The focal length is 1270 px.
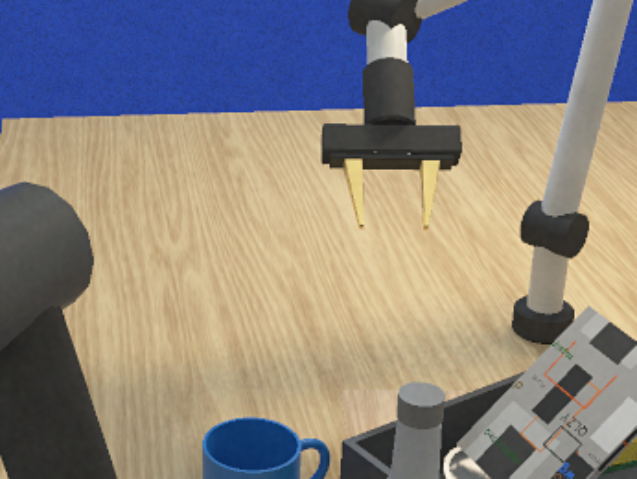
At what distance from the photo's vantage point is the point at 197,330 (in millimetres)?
1518

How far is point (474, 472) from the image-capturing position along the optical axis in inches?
47.36

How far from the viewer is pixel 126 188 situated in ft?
6.305

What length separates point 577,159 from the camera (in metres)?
1.461

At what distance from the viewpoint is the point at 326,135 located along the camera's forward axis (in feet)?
4.157

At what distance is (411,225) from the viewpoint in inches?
72.25

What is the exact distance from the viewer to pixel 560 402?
1.170m

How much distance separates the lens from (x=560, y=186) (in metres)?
1.470

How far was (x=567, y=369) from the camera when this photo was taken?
1184mm
